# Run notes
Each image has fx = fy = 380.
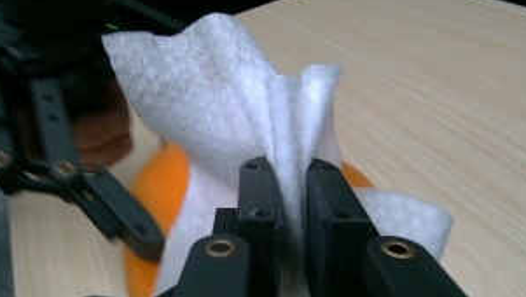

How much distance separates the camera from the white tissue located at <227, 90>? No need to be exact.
120 mm
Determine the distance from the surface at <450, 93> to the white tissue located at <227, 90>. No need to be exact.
305 mm
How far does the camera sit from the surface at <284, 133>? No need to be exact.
97 mm
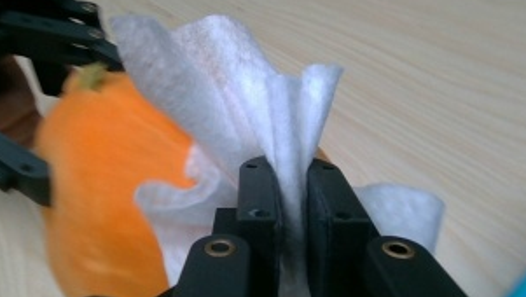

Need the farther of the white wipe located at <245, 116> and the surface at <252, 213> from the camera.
The white wipe located at <245, 116>
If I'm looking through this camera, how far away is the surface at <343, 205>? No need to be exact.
78 mm
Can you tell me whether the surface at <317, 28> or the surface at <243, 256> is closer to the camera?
The surface at <243, 256>
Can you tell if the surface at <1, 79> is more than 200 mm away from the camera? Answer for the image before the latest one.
No
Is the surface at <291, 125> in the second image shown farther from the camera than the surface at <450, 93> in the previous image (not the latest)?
No
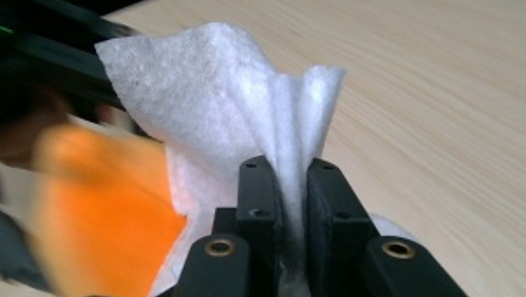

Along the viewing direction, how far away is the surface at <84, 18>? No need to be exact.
160 mm
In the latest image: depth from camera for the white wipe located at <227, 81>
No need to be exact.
120 mm
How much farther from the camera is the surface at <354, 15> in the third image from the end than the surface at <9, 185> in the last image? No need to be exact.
226 mm
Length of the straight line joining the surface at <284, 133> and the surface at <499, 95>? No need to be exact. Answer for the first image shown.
331 mm
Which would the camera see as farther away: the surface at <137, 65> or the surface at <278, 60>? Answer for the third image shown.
The surface at <278, 60>
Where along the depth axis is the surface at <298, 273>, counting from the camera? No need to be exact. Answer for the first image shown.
89 mm
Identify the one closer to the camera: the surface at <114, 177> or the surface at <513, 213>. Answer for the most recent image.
The surface at <114, 177>
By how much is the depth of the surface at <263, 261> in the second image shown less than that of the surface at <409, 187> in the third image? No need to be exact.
179 mm
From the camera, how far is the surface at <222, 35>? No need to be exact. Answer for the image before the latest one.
137 mm
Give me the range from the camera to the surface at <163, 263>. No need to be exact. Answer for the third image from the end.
115 mm
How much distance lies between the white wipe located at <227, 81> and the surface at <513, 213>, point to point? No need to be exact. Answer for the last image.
204 mm
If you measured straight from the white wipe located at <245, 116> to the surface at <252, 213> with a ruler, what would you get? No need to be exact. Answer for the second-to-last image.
49 mm
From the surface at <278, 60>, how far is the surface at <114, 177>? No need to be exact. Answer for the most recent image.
290 mm
